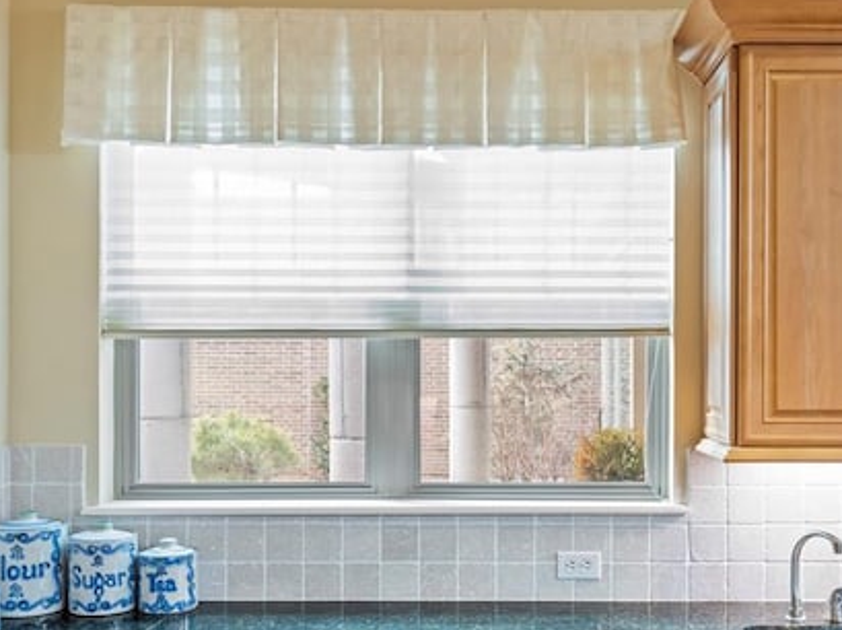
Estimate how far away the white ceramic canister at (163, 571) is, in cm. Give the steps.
Edges: (166, 537), (166, 615)
Physical size ≈ 19.9 cm
Size in pixels = 615 − 537 = 78 px
Focal length ≈ 1020 px
Depth = focal length × physical size ÷ size in pixels = 1020 × 19.9 ÷ 78 = 260.2 cm
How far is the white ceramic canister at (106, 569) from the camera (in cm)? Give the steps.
Edges: (104, 523), (104, 617)
Physical size ≈ 23.4 cm
Size in pixels = 617 − 523 = 94 px
Depth = focal length × physical size ÷ size in pixels = 1020 × 23.4 ÷ 94 = 253.9 cm
